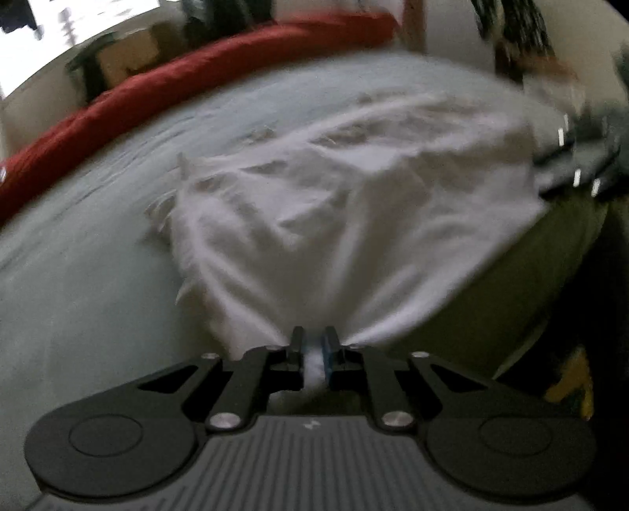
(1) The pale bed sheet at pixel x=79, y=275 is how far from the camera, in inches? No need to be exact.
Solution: 9
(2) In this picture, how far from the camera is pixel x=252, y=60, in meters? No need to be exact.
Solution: 0.59
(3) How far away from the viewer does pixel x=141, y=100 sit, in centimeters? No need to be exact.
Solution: 50
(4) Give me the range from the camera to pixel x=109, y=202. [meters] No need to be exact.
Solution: 0.33
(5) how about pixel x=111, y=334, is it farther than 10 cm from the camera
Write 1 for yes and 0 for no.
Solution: 1
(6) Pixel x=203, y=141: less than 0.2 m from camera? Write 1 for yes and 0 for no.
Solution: 0
